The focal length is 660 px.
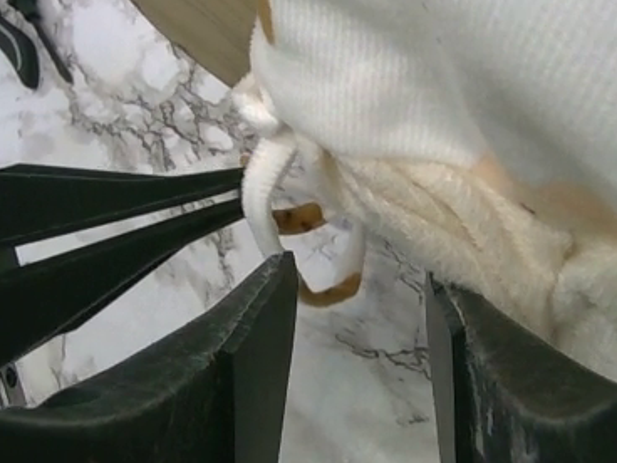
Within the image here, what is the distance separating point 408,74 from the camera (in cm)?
11.0

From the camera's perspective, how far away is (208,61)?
0.582 feet

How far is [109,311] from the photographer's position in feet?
1.123

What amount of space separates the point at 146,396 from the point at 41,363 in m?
0.308

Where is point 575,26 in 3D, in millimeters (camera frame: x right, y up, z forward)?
(31, 24, 72)

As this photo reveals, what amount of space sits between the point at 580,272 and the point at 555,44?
0.043 meters

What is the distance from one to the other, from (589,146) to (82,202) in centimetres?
12.5

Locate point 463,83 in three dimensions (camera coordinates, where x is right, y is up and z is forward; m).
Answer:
(0.023, 0.022, 0.094)

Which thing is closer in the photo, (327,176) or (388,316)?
(327,176)

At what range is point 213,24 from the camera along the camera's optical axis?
0.169 meters

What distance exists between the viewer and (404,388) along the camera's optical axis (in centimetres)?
25.8

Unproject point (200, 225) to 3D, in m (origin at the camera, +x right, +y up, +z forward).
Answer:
(-0.029, 0.002, 0.186)

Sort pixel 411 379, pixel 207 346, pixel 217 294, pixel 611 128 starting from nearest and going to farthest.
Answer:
1. pixel 611 128
2. pixel 207 346
3. pixel 411 379
4. pixel 217 294

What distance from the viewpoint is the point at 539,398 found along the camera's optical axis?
2.77 inches

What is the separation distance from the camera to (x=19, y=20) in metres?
0.450

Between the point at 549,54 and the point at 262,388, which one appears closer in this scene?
the point at 549,54

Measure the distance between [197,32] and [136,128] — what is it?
0.210 m

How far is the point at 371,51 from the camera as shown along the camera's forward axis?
0.360 ft

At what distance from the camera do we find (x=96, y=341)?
1.121 ft

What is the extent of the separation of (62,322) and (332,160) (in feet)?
0.251

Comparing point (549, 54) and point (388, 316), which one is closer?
point (549, 54)

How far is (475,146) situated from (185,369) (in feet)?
0.194

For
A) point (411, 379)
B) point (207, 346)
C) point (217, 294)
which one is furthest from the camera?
point (217, 294)
